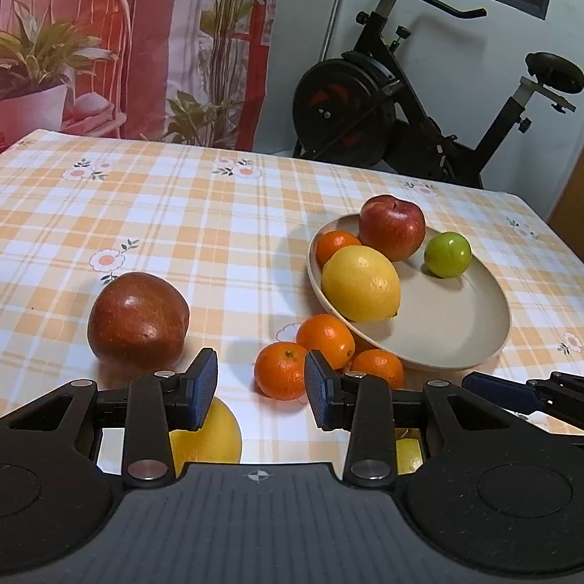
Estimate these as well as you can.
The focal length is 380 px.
(1) How wide must the gripper open to fit around the big yellow lemon at pixel 358,280? Tell me briefly.
Solution: Best guess: 5.9 cm.
(2) For this photo, is the dark red apple at pixel 392,223 or the big yellow lemon at pixel 358,280 closer to the camera? Tell me briefly.
Solution: The big yellow lemon is the nearer one.
